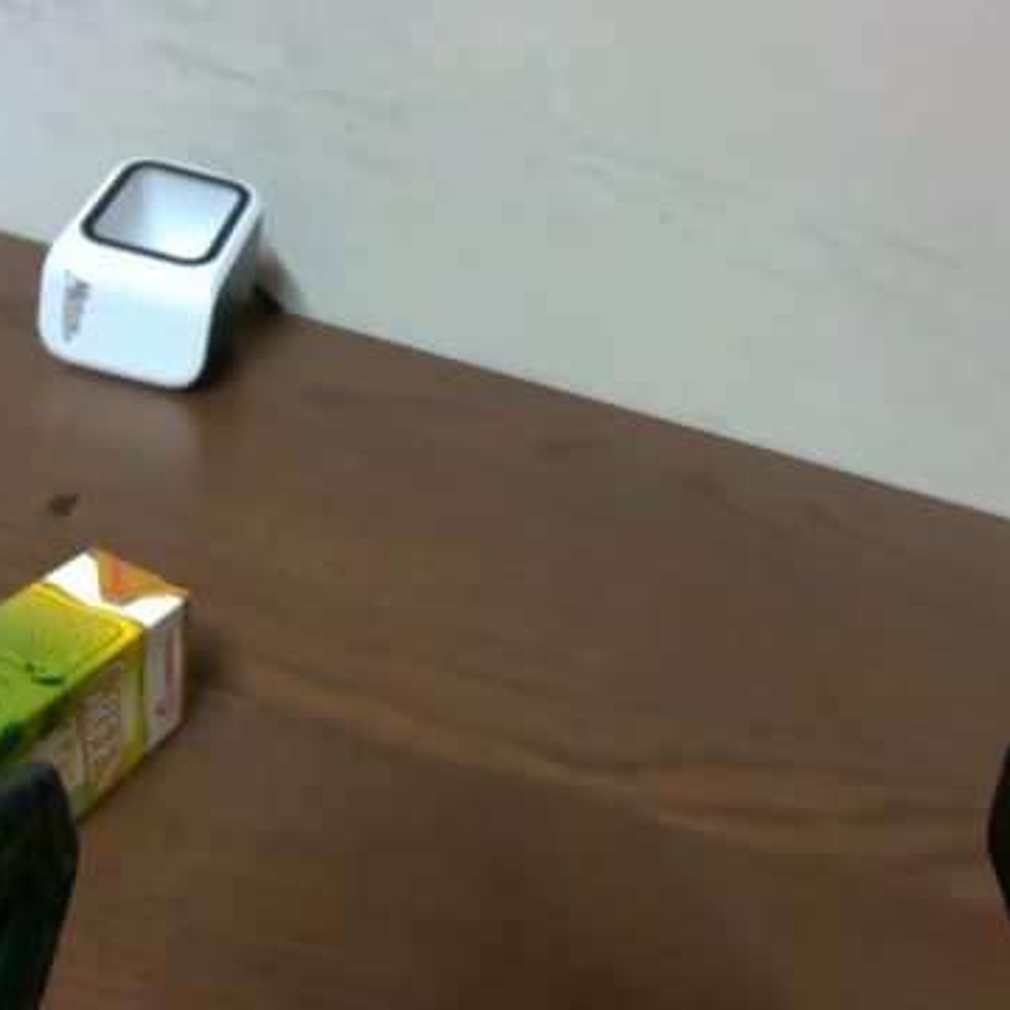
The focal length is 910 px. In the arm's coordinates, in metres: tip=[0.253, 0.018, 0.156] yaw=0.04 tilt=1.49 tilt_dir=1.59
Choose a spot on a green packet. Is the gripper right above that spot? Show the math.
Green packet: at (54, 685)
Spot straight below the gripper: below the picture
Error right in the picture ≈ -0.098 m
Error up in the picture ≈ 0.113 m
Picture right, in the arm's axes = (cos(yaw), sin(yaw)) = (cos(0.04), sin(0.04)) = (0.999, 0.040)
Picture up, in the arm's axes = (-sin(yaw), cos(yaw)) = (-0.040, 0.999)
Move = error right × picture right + error up × picture up = -0.098 × (0.999, 0.040) + 0.113 × (-0.040, 0.999) = (-0.102, 0.109) m
Goal = tip + move = (0.253, 0.018) + (-0.102, 0.109) = (0.151, 0.127) m
Length of the move = √((-0.102)² + 0.109²) = 0.149 m
Lined up (within 0.02 m)? 0.149 ≥ 0.02, so no
